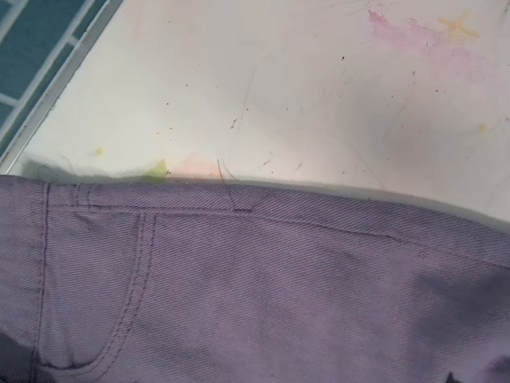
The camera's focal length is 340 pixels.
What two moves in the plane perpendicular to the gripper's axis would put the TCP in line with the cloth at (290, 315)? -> Left by 0.002 m, down by 0.057 m
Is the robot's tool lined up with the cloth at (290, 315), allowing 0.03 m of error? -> No
